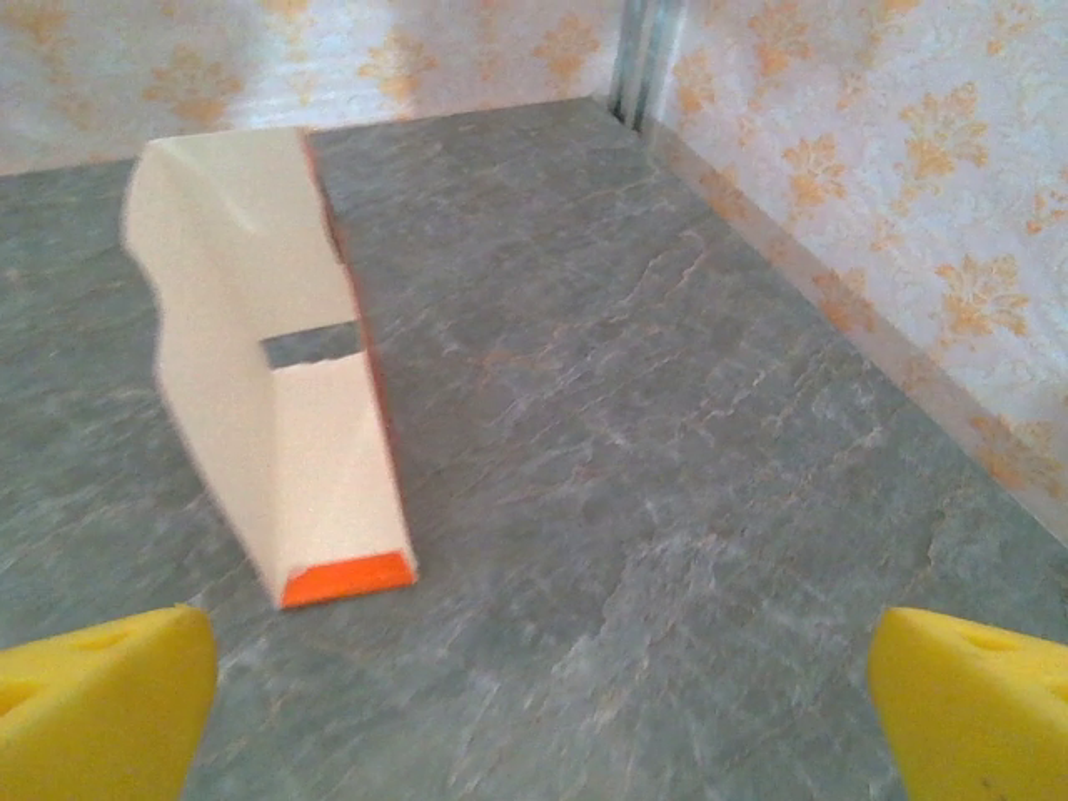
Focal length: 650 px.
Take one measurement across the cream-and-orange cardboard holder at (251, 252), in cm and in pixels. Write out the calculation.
Actual size ≈ 17.9 cm
Edge pixels: (207, 133), (321, 602)
Apparent size = √((321 - 207)² + (602 - 133)²) = 483 px
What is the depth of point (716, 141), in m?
0.526
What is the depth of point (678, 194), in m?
0.475
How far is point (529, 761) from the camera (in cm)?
22.5
